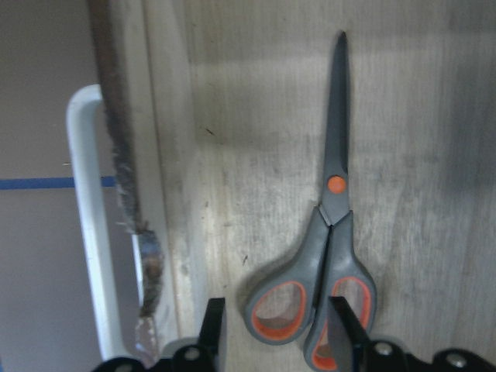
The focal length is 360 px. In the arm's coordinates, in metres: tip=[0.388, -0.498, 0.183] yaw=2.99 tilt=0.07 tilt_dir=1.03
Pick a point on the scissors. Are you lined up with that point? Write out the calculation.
Scissors: pixel (288, 301)
Where the gripper would land: (272, 262)
Error right in the picture ~ 0.009 m
Error up in the picture ~ -0.026 m
Picture right, in the arm's axes = (cos(yaw), sin(yaw)) = (cos(2.99), sin(2.99)) = (-0.989, 0.151)
Picture up, in the arm's axes = (-sin(yaw), cos(yaw)) = (-0.151, -0.989)
Move = error right * picture right + error up * picture up = 0.009 * (-0.989, 0.151) + (-0.026) * (-0.151, -0.989) = (-0.005, 0.027) m
Target = tip + move = (0.388, -0.498) + (-0.005, 0.027) = (0.383, -0.471) m
Length of the move = sqrt((-0.005)**2 + 0.027**2) = 0.027 m
Lined up (within 0.02 m)? 0.027 >= 0.02, so no
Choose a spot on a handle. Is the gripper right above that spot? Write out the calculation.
Handle: pixel (346, 278)
Where the gripper would land: (272, 262)
Error right in the picture ~ 0.044 m
Error up in the picture ~ -0.008 m
Picture right, in the arm's axes = (cos(yaw), sin(yaw)) = (cos(2.99), sin(2.99)) = (-0.989, 0.151)
Picture up, in the arm's axes = (-sin(yaw), cos(yaw)) = (-0.151, -0.989)
Move = error right * picture right + error up * picture up = 0.044 * (-0.989, 0.151) + (-0.008) * (-0.151, -0.989) = (-0.042, 0.015) m
Target = tip + move = (0.388, -0.498) + (-0.042, 0.015) = (0.346, -0.483) m
Length of the move = sqrt((-0.042)**2 + 0.015**2) = 0.045 m
Lined up (within 0.02 m)? 0.045 >= 0.02, so no
